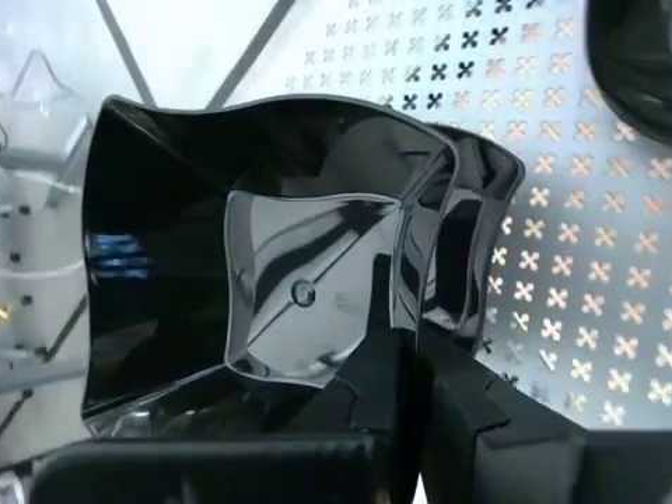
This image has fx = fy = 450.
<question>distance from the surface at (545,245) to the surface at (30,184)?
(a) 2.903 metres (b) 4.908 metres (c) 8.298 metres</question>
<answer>a</answer>
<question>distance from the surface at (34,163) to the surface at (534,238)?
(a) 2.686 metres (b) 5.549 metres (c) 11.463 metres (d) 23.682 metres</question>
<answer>a</answer>
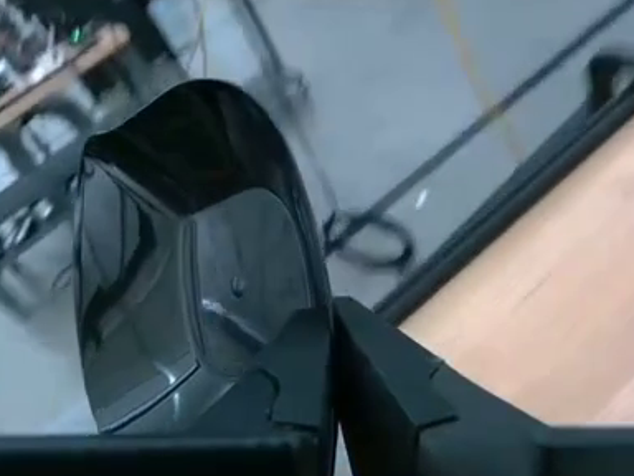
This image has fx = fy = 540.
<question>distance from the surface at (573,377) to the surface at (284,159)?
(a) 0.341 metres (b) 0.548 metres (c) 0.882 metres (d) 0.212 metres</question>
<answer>a</answer>
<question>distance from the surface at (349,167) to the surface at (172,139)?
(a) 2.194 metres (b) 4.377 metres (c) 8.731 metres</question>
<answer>a</answer>
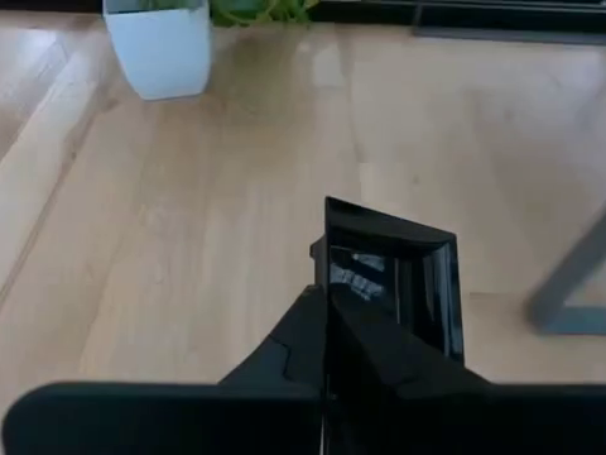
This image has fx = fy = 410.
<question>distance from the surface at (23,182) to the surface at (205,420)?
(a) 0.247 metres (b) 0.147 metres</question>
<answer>a</answer>
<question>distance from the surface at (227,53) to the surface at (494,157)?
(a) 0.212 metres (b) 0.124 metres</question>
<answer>a</answer>
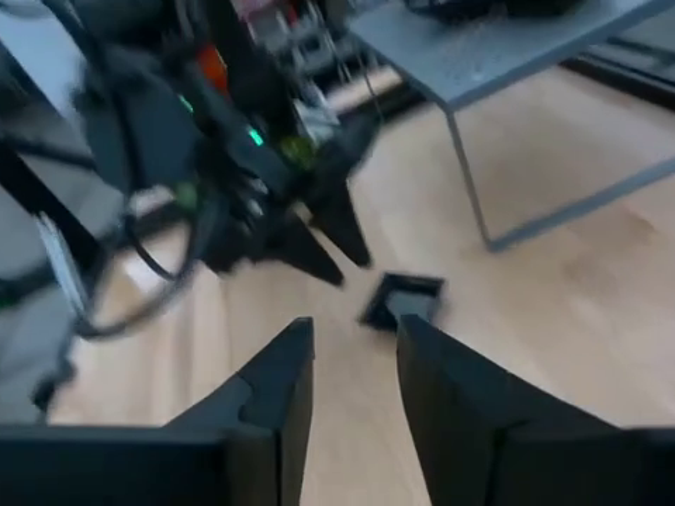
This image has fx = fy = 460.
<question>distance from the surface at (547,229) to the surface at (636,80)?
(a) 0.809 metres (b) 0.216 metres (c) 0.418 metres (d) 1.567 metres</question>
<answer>b</answer>
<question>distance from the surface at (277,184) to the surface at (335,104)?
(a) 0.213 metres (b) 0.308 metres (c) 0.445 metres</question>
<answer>c</answer>
